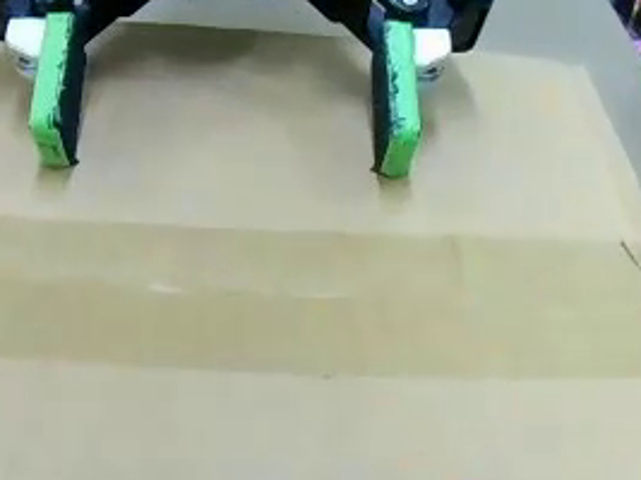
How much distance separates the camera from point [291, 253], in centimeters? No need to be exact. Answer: 22 cm
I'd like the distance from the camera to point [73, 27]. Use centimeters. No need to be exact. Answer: 23 cm
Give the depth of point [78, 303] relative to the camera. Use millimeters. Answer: 199 mm
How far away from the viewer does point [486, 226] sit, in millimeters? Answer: 225 mm
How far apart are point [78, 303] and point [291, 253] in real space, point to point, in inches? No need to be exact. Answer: 2 in
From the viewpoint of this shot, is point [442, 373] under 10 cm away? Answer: no
